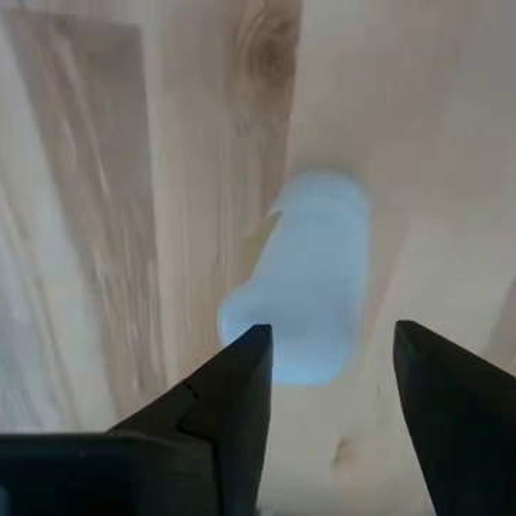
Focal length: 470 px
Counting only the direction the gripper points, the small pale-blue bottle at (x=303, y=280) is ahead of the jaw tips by 1.1 centimeters.
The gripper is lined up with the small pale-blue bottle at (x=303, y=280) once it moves 0.6 centimeters to the left and 1.2 centimeters up.
